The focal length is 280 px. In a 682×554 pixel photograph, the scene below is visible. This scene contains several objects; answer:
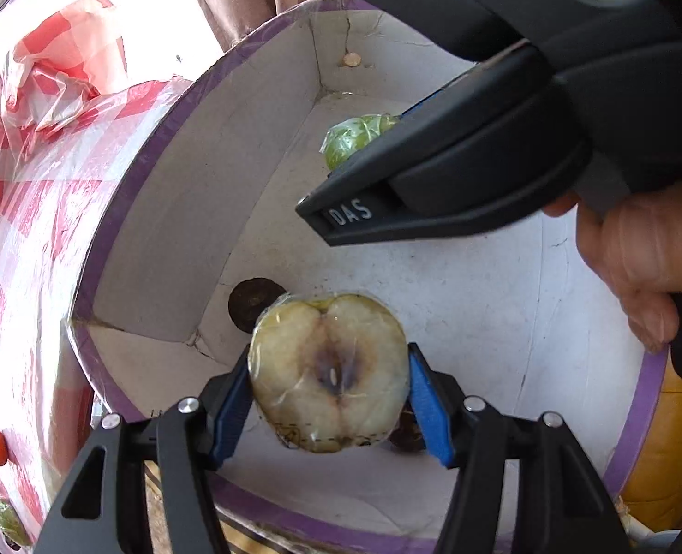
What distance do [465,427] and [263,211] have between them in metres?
0.204

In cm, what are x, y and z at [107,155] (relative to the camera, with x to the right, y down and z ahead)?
(-14.6, -7.8, 12.1)

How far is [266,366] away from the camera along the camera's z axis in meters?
0.096

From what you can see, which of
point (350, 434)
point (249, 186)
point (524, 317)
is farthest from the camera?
point (249, 186)

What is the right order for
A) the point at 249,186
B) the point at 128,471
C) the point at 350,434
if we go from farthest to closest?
the point at 249,186
the point at 350,434
the point at 128,471

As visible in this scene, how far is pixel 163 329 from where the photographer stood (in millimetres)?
156

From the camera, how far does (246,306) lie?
0.167 meters

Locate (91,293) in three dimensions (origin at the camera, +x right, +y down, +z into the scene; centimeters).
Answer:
(-12.0, 0.8, 9.8)

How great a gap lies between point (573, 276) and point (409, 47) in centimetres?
22.8

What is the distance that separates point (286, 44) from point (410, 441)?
0.293 meters

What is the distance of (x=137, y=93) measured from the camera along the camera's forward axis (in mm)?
139

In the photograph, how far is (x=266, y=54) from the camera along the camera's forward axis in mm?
159

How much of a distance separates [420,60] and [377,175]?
0.241 m

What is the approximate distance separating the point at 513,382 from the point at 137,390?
214mm

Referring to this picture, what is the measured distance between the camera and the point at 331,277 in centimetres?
19.5

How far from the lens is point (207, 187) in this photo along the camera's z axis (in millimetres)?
165

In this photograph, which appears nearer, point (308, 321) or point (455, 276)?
point (308, 321)

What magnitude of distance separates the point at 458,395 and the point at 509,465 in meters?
0.076

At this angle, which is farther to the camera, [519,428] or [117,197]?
[117,197]

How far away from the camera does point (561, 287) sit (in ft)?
0.497

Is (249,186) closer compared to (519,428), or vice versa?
(519,428)

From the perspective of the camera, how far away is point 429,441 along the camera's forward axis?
77 mm

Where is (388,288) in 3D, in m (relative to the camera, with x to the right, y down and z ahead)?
(0.032, 0.007, 0.188)
